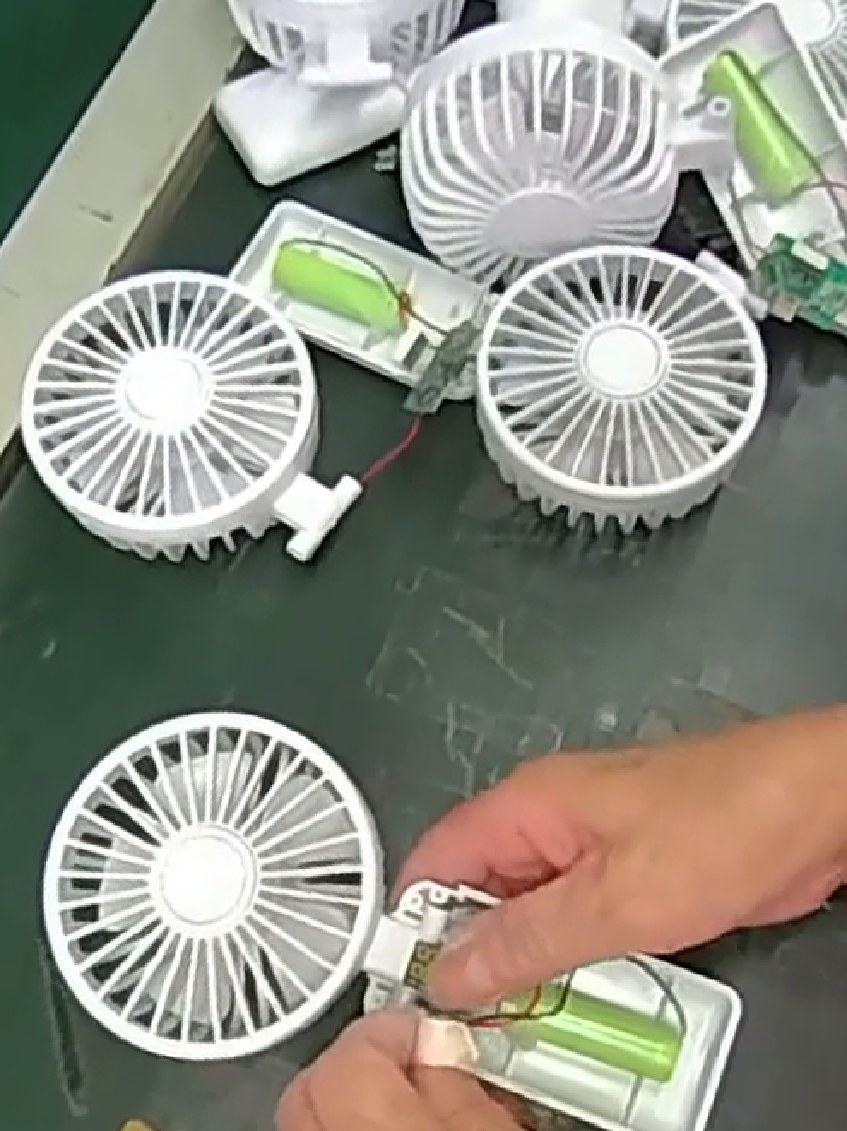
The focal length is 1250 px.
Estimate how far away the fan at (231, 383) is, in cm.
40.5
